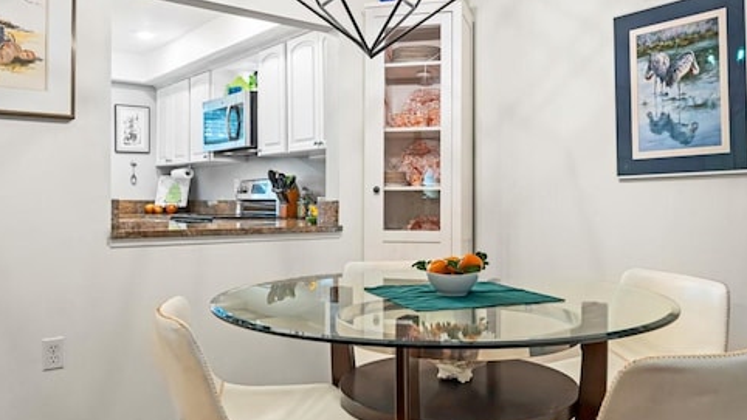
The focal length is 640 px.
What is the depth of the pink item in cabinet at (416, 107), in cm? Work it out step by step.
Edge pixels: (386, 107), (440, 107)
Physical span ≈ 28.3 cm
Apparent span = 440 − 386 = 54 px
Depth = focal length × physical span ÷ apparent span = 640 × 28.3 ÷ 54 = 335.4 cm
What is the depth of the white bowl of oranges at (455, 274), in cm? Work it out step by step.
Edge pixels: (413, 267), (487, 255)
Physical span ≈ 21.2 cm
Apparent span = √((487 − 413)² + (267 − 255)²) = 75 px
Depth = focal length × physical span ÷ apparent span = 640 × 21.2 ÷ 75 = 180.9 cm
